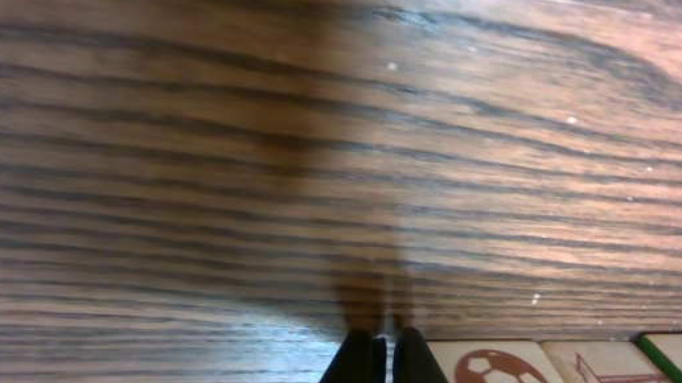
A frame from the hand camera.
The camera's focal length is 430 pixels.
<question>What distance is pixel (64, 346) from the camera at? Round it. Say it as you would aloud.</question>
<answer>nine centimetres</answer>
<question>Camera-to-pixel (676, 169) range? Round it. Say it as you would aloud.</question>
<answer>nine centimetres</answer>
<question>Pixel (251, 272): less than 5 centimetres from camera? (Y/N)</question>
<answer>N</answer>
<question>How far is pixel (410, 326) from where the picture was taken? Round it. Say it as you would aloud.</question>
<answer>nine centimetres</answer>
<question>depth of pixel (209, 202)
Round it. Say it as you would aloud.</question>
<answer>eight centimetres</answer>
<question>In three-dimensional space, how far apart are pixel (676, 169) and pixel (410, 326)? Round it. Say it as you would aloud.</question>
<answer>seven centimetres</answer>
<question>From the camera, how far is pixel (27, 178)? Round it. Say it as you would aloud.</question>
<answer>eight centimetres</answer>
